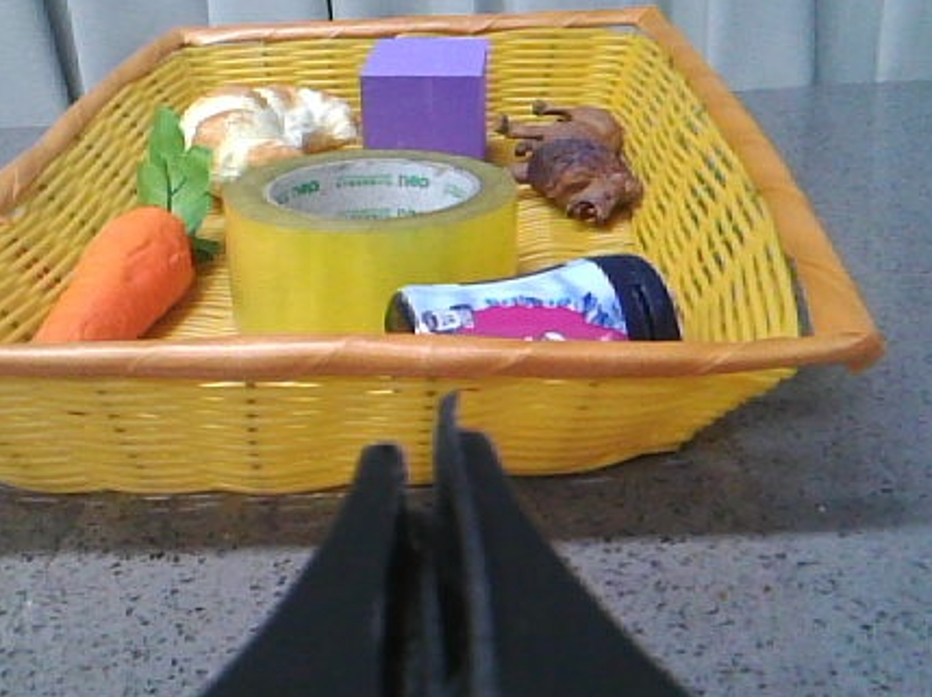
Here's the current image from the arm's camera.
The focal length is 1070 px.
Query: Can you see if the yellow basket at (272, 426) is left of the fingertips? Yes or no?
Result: yes
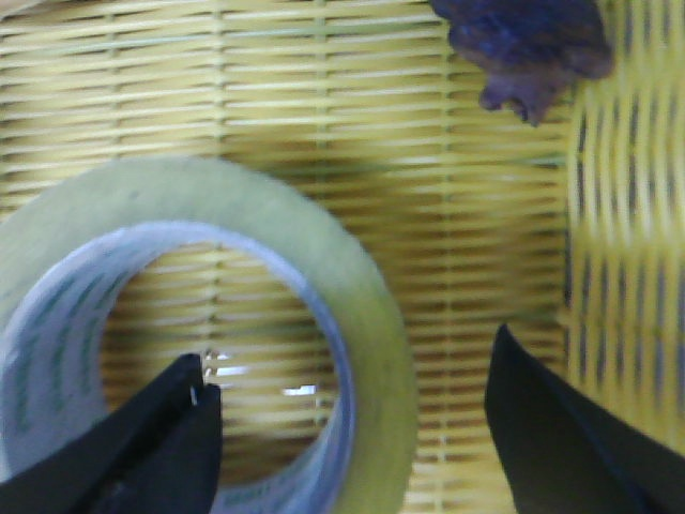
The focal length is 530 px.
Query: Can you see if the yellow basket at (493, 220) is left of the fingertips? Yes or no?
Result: no
